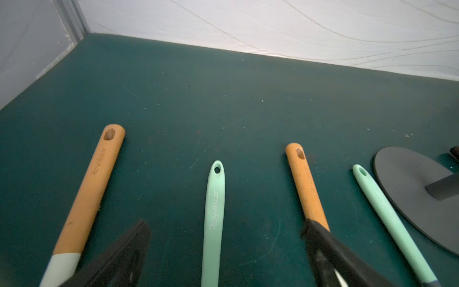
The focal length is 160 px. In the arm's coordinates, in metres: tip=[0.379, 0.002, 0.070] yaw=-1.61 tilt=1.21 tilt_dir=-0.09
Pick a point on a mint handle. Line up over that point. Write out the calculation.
Mint handle: pixel (214, 211)
Spot straight below the gripper: (218, 249)
Offset right in the image: about -0.005 m
Offset up in the image: about 0.029 m
Image right, in the arm's axes = (cos(yaw), sin(yaw)) = (cos(-1.61), sin(-1.61)) = (-0.039, -0.999)
Image up, in the arm's axes = (-sin(yaw), cos(yaw)) = (0.999, -0.039)
Move = offset right * image right + offset up * image up = -0.005 * (-0.039, -0.999) + 0.029 * (0.999, -0.039) = (0.029, 0.004) m
Goal = tip + move = (0.379, 0.002) + (0.029, 0.004) = (0.408, 0.006) m
Distance to move = sqrt(0.029^2 + 0.004^2) = 0.029 m
Already lined up (within 0.02 m)? 0.029 >= 0.02, so no
